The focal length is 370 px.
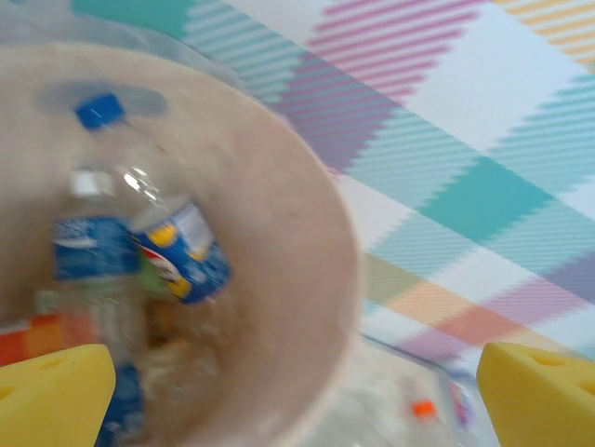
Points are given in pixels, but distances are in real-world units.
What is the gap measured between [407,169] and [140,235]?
0.780ft

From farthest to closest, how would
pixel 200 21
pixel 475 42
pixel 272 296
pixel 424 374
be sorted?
pixel 424 374
pixel 272 296
pixel 200 21
pixel 475 42

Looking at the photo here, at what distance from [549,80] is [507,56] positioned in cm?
3.7

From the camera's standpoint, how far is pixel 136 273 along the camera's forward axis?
1.007ft

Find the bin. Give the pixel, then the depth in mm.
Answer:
(288, 233), 300 mm

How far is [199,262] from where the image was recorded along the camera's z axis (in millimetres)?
290

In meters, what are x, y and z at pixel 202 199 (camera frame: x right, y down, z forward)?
(-0.082, -0.023, 0.335)

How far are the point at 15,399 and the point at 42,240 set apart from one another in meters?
0.305

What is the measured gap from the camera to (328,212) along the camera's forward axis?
0.878 ft

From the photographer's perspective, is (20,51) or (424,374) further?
(424,374)

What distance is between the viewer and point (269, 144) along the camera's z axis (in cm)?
28.3

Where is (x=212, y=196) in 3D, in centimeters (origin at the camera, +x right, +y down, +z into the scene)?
(-7.2, -2.6, 32.9)

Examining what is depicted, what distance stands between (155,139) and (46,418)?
25.2cm

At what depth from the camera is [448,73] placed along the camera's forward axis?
0.873 feet

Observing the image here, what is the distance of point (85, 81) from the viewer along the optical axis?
24.1 centimetres

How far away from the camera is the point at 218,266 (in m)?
0.301

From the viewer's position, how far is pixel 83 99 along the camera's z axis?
24.7 cm

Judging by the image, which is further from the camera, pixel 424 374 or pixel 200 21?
pixel 424 374
